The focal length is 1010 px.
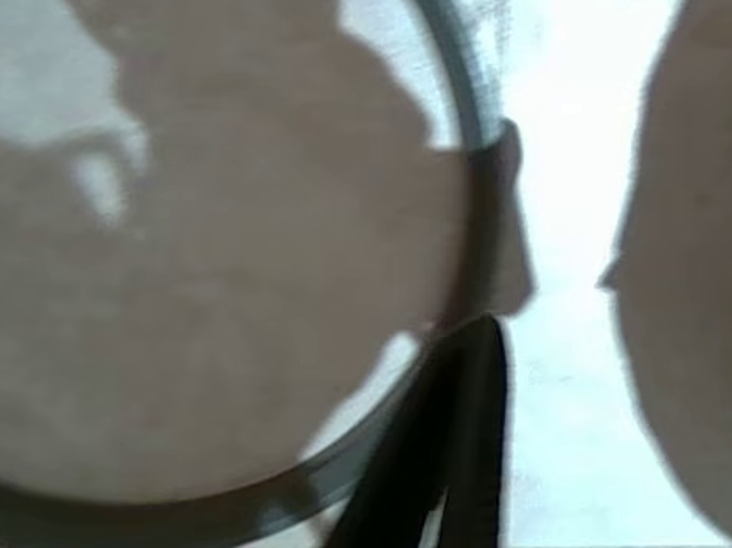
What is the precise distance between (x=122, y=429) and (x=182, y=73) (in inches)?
4.88

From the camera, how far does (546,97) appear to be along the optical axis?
347 millimetres

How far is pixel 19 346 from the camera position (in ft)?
1.26

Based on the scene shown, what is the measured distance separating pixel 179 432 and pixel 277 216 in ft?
0.28

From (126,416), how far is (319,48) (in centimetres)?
14.4

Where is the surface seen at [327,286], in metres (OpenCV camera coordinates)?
(-0.012, 0.005, 0.362)

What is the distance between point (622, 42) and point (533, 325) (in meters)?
0.10

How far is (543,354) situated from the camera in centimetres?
35.9

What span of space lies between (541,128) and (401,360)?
94 mm

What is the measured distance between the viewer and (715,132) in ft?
1.12

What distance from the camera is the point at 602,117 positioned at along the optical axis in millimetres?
346

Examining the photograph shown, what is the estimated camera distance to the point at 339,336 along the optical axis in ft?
1.20

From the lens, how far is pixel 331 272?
0.36 m

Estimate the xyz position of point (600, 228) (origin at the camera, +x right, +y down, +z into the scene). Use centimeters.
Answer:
(8.1, -1.6, 35.1)

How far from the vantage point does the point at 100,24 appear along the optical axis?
36.3 centimetres

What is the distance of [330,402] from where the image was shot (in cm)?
36.9

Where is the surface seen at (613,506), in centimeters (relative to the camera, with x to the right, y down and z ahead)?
(9.1, 8.8, 37.2)

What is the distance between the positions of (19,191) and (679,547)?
0.27 metres
